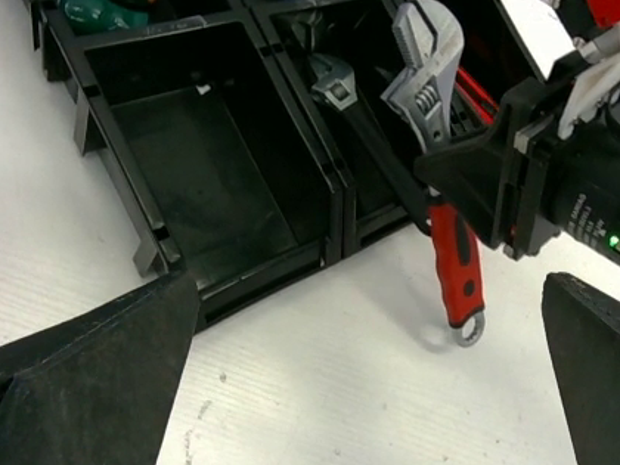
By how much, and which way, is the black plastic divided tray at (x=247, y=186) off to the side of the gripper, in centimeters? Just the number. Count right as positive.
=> -9.9
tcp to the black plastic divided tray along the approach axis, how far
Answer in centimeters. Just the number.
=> 20.5
